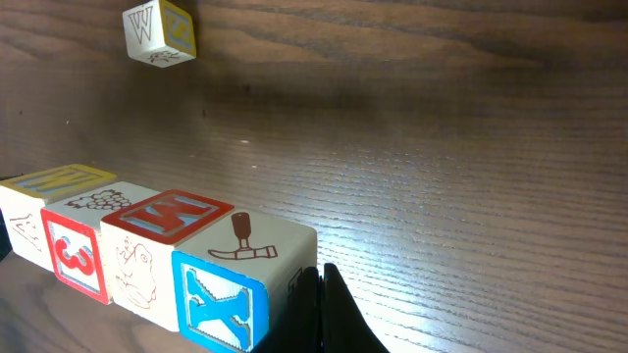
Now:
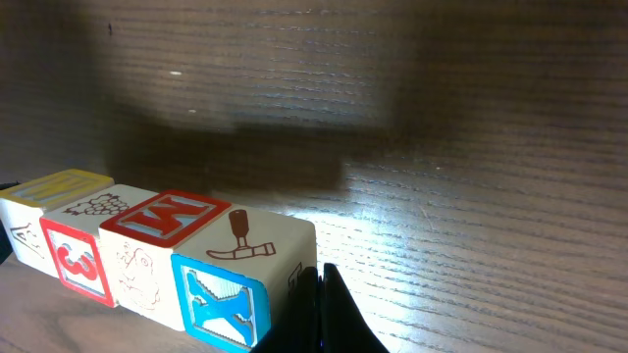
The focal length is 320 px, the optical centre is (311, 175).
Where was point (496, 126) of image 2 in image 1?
[457, 178]
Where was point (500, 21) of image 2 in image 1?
[453, 114]
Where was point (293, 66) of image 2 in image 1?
[324, 139]
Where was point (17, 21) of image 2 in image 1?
[143, 107]
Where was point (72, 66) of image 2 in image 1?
[174, 135]
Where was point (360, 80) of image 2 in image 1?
[367, 149]
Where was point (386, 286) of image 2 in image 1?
[387, 295]
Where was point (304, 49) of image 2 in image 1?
[331, 128]
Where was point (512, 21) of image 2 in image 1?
[461, 114]
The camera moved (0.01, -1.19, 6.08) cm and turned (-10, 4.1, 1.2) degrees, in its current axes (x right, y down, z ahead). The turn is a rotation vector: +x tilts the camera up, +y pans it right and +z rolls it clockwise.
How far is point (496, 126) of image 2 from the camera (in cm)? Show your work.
In image 1: (457, 178)
Lens distortion: small
Corrected for the turn = (457, 178) rotated by (10, -4.1, -1.2) degrees = (431, 120)
Parallax in x = 431 - 496 = -65 px
Pixels from centre = 431 - 311 = 120 px
Depth = (focal length × move right - pixels from centre × move ahead) / parallax = (320 × 0.01 - 120 × 6.08) / (-65) = (3.2 - 729.6) / (-65) = -726.4 / (-65) = 11.2 cm
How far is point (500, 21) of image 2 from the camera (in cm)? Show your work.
In image 1: (453, 114)
Lens distortion: small
Corrected for the turn = (453, 114) rotated by (10, -4.1, -1.2) degrees = (431, 53)
Parallax in x = 431 - 500 = -69 px
Pixels from centre = 431 - 311 = 120 px
Depth = (focal length × move right - pixels from centre × move ahead) / parallax = (320 × 0.01 - 120 × 6.08) / (-69) = (3.2 - 729.6) / (-69) = -726.4 / (-69) = 10.5 cm
